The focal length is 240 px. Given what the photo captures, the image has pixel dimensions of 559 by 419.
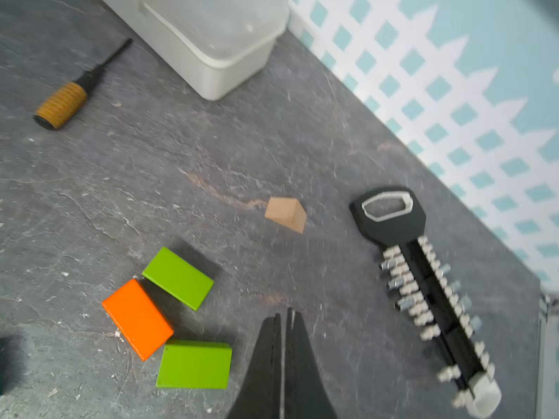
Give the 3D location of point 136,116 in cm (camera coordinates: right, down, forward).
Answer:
(-18.0, -11.0, 29.2)

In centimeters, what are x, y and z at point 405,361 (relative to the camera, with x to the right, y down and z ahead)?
(16.6, 18.7, 31.8)

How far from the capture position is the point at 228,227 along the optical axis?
0.953ft

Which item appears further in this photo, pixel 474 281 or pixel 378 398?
pixel 474 281

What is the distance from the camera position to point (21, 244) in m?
0.217

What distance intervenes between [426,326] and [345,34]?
464mm

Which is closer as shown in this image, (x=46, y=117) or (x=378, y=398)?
(x=46, y=117)

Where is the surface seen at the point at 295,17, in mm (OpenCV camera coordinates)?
(32, -353, 455)

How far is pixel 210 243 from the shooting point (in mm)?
277

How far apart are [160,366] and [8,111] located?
0.296m

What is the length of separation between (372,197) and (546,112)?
27.4 cm

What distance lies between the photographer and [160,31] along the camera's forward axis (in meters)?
0.279

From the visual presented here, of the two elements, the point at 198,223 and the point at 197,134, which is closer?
the point at 198,223

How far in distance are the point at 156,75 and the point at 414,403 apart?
525 mm

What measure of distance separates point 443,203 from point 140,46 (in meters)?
0.558

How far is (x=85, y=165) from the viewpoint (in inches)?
10.05

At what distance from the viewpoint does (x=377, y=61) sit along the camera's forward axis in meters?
0.428

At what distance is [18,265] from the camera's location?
0.694ft

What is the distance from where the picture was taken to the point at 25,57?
267 millimetres

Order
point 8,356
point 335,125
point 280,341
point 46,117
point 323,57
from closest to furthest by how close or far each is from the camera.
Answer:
point 280,341 → point 8,356 → point 46,117 → point 335,125 → point 323,57

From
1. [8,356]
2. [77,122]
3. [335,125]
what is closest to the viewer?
[8,356]

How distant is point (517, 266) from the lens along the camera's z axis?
469 millimetres

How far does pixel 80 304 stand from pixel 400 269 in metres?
0.373
